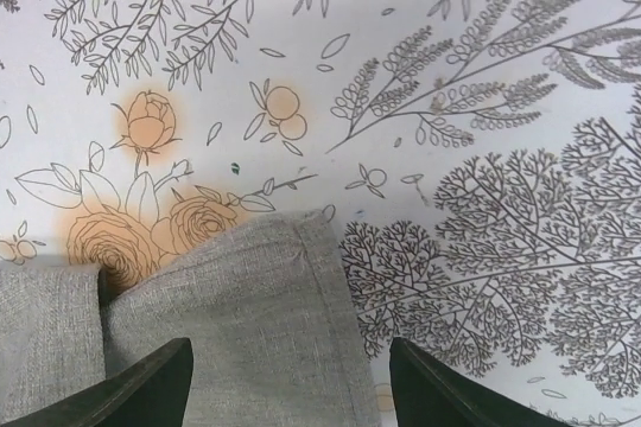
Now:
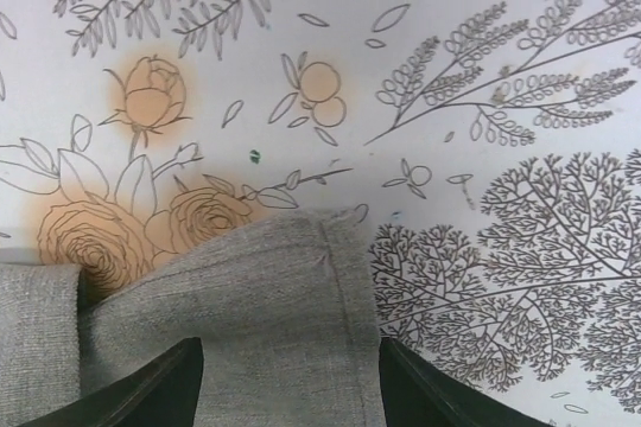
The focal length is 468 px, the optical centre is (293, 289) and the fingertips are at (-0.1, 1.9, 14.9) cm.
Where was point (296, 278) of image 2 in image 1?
[276, 272]
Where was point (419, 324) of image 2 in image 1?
[393, 313]
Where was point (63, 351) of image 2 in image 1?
[89, 332]
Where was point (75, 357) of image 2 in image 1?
[99, 337]
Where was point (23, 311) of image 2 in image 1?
[54, 301]
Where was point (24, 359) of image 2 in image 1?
[58, 340]
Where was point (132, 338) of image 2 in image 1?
[141, 327]
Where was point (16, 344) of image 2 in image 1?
[50, 328]
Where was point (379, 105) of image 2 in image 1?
[334, 119]
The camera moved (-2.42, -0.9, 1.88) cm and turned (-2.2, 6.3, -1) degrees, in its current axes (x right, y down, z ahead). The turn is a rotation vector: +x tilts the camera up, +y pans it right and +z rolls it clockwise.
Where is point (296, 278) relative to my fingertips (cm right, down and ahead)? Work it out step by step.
In image 1: (276, 272)
Lens distortion: small
Without the rotation = (276, 272) rotated by (2.2, -6.3, 1) degrees = (224, 253)
Disparity in x = 224 - 296 = -72 px
Pixels from centre = 224 - 293 = -69 px
Depth = (focal length * move right - pixels from centre * move ahead) / disparity = (468 * (-2.42) - (-69) * 1.88) / (-72) = (-1132.56 - (-129.72)) / (-72) = -1002.84 / (-72) = 13.9 cm
Right of the camera = (x - centre x) * depth / focal length = (296 - 293) * 13.9 / 468 = 0.1 cm
Down from the camera = (y - centre y) * depth / focal length = (278 - 289) * 13.9 / 468 = -0.3 cm
Offset = (right, down, depth) - fingertips = (0.1, -0.3, 13.9) - (-0.1, 1.9, 14.9) = (0.2, -2.2, -1.0) cm
Would the fingertips close on that exact spot? no
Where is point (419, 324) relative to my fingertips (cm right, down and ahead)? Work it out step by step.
In image 1: (393, 313)
Lens distortion: small
Without the rotation = (393, 313) rotated by (2.2, -6.3, 1) degrees = (340, 296)
Disparity in x = 340 - 419 = -79 px
Pixels from centre = 340 - 293 = 47 px
Depth = (focal length * move right - pixels from centre * move ahead) / disparity = (468 * (-2.42) - 47 * 1.88) / (-79) = (-1132.56 - 88.36) / (-79) = -1220.92 / (-79) = 15.5 cm
Right of the camera = (x - centre x) * depth / focal length = (419 - 293) * 15.5 / 468 = 4.2 cm
Down from the camera = (y - centre y) * depth / focal length = (324 - 289) * 15.5 / 468 = 1.2 cm
Offset = (right, down, depth) - fingertips = (4.2, 1.2, 15.5) - (-0.1, 1.9, 14.9) = (4.3, -0.7, 0.6) cm
Would the fingertips close on that exact spot? maybe
